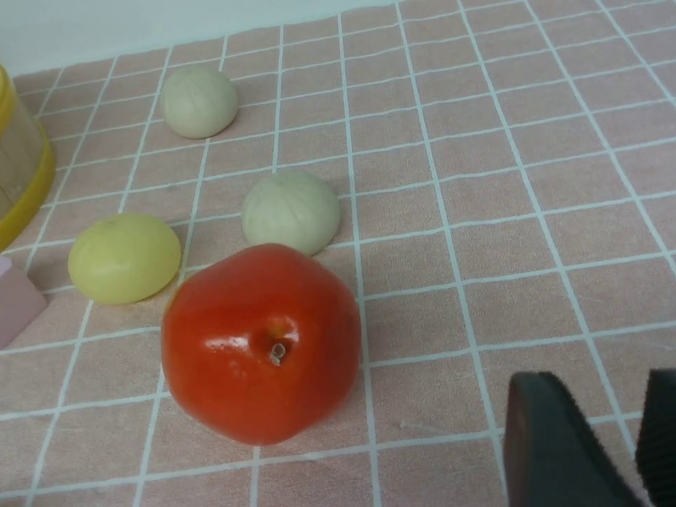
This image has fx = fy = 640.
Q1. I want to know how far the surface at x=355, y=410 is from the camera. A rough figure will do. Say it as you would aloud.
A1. two hundred seventy-one millimetres

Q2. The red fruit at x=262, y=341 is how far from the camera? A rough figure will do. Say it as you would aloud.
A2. two hundred twenty-one millimetres

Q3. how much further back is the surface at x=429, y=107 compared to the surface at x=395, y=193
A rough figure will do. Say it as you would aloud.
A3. fifty-six millimetres

